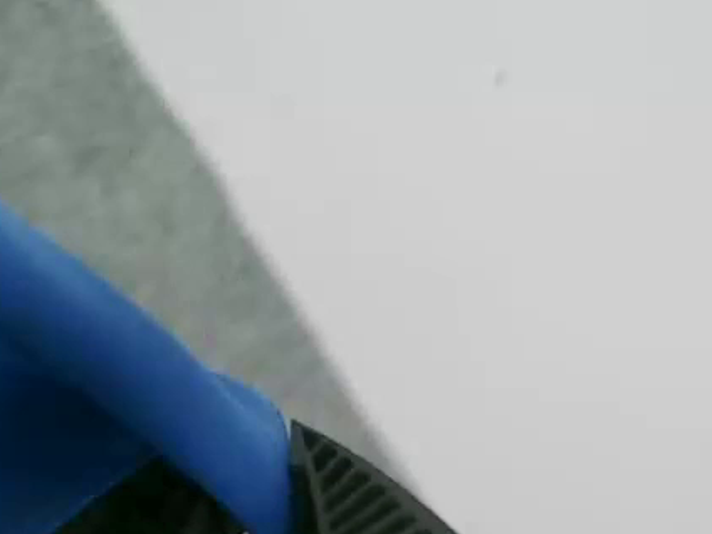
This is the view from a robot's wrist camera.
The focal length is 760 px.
Can you tell how far the surface at (662, 375) is from the camera? A rough figure will do.
0.33m
Work out how far the surface at (462, 31) is from the camera's viewpoint. A rough figure will do.
0.27m
how far is the surface at (607, 51) from the surface at (662, 375) in real life
A rough figure will do.
0.14m
So how far away from us is the surface at (457, 153) in this picture? A rough figure will do.
0.30m
The surface at (607, 51) — depth? A rough figure will do.
0.26m
Need depth of the surface at (229, 343) from the camera. A rough figure will do.
0.32m
Work out how far the surface at (706, 264) is from the camera's viewpoint. A rough figure will do.
0.29m
Estimate the camera's range to the surface at (111, 177). A rough figure will do.
0.28m
